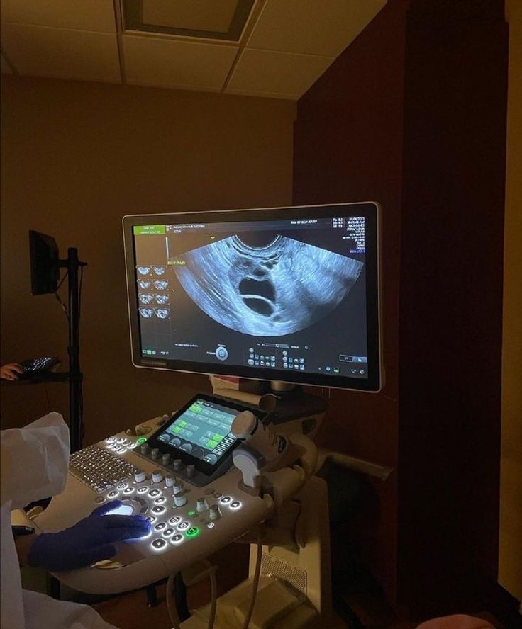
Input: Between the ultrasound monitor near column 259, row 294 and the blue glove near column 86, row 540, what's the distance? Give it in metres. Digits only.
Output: 0.6
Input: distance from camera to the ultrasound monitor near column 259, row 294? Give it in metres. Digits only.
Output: 1.6
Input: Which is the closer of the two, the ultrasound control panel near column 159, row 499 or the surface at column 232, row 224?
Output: ultrasound control panel near column 159, row 499
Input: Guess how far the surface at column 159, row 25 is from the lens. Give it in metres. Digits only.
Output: 2.0
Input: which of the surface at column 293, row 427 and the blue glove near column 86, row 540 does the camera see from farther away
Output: surface at column 293, row 427
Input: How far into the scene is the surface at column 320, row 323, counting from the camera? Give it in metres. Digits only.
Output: 1.5
